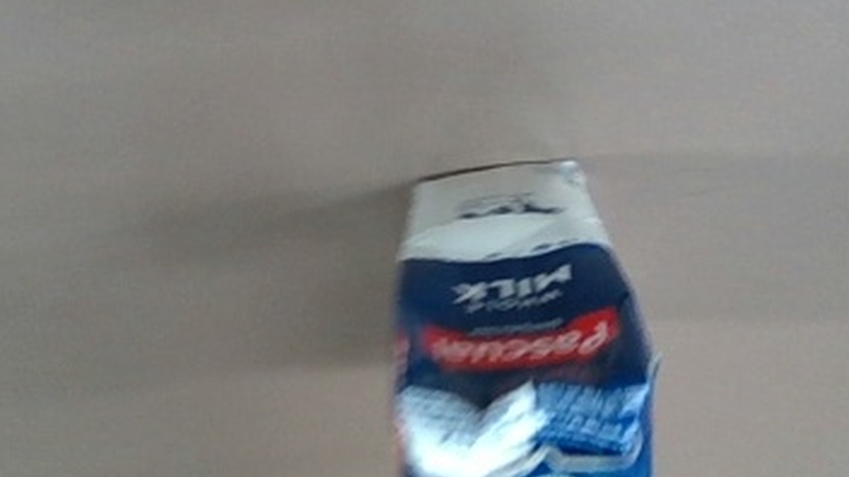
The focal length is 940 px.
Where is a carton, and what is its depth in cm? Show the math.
Position in the image: (514, 384)
Endpoints: (396, 381), (654, 381)
Size in the image = 654 − 396 = 258 px
True size ≈ 6.7 cm
Depth = focal length × true size / size in the image = 940 × 6.7 / 258 = 24.4 cm
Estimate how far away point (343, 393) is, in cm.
45.4
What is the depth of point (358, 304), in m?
0.438
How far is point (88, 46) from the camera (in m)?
0.403
